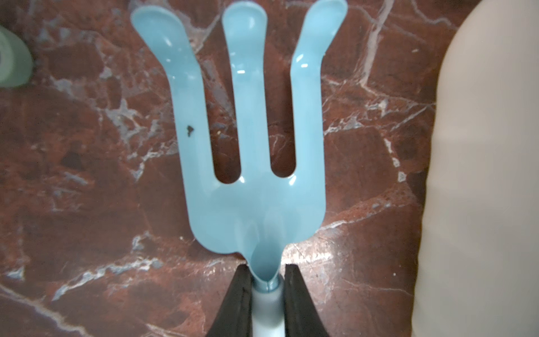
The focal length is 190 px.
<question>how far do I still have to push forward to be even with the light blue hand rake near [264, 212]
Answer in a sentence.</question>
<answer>Counting only the direction the gripper points, the light blue hand rake near [264, 212] is ahead of the jaw tips by 1.0 cm.</answer>
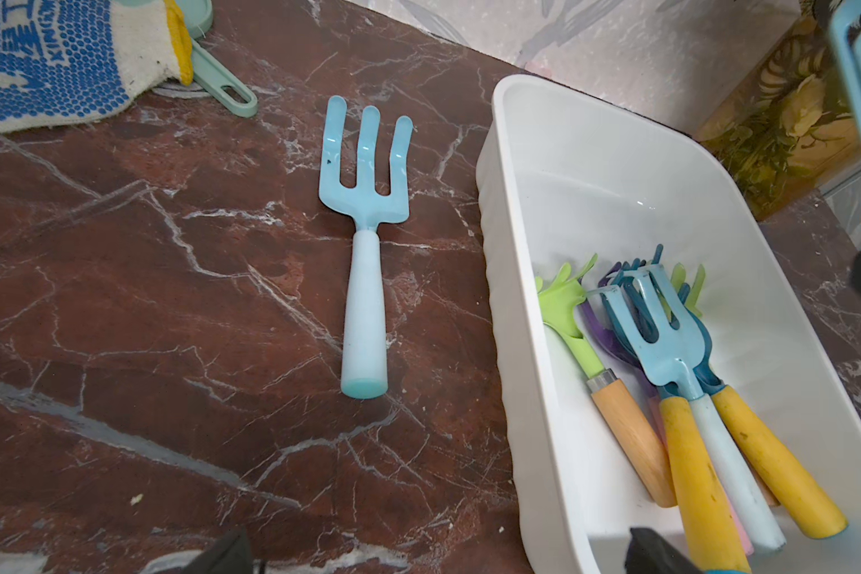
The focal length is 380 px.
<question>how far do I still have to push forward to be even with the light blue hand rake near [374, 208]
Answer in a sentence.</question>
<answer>Counting only the direction the gripper points, the light blue hand rake near [374, 208] is ahead of the jaw tips by 21.6 cm.</answer>
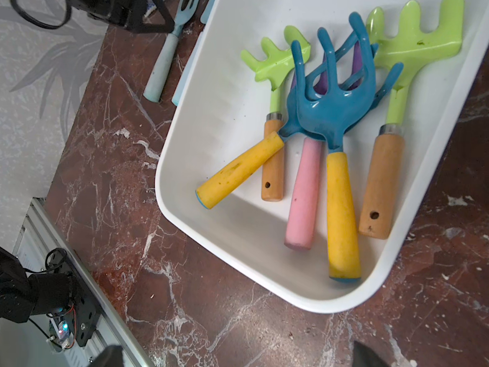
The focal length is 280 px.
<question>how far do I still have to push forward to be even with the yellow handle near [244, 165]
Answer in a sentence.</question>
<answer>Counting only the direction the gripper points, the yellow handle near [244, 165] is ahead of the jaw tips by 20.1 cm.</answer>
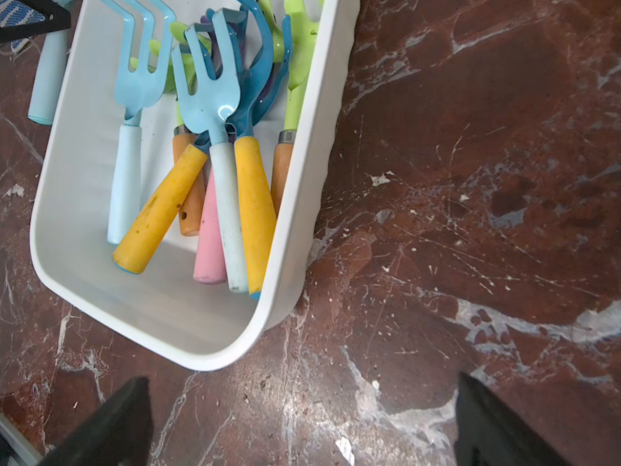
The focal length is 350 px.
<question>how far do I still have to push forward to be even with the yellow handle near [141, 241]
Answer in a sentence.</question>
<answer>Counting only the direction the gripper points, the yellow handle near [141, 241] is ahead of the jaw tips by 15.1 cm.</answer>
